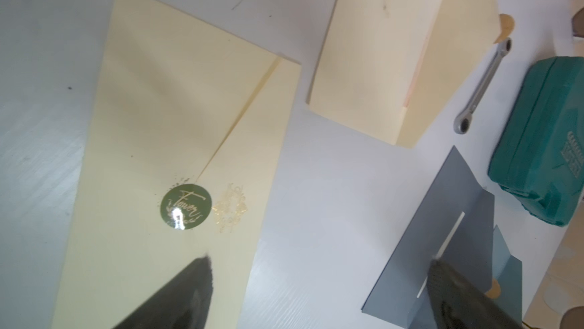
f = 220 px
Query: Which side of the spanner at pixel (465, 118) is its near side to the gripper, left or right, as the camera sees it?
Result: left
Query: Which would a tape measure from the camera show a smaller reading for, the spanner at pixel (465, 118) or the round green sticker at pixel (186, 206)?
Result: the round green sticker
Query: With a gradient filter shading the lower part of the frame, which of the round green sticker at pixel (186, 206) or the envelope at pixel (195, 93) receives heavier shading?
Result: the round green sticker
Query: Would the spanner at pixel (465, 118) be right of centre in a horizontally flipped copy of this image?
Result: no
